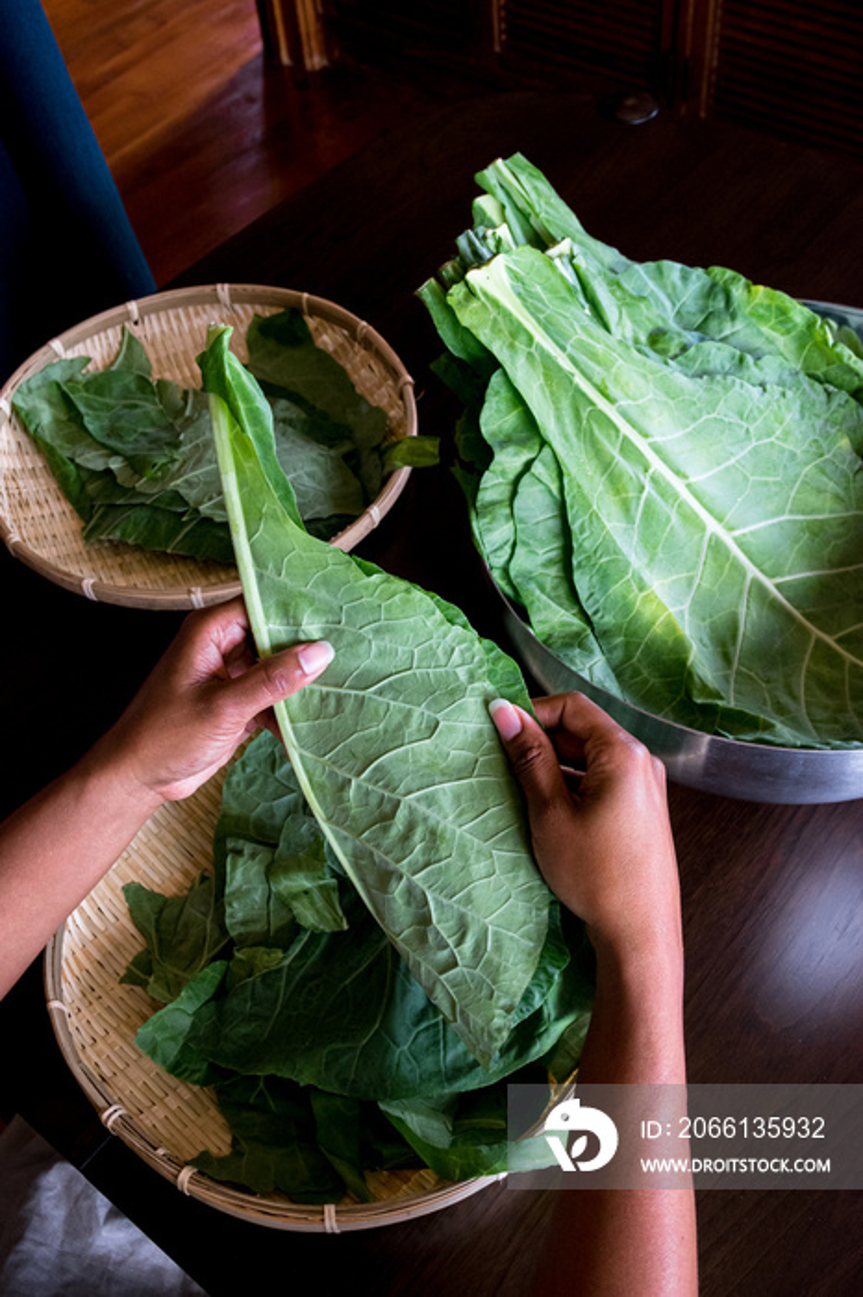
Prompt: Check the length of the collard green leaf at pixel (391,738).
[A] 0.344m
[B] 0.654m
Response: [A] 0.344m

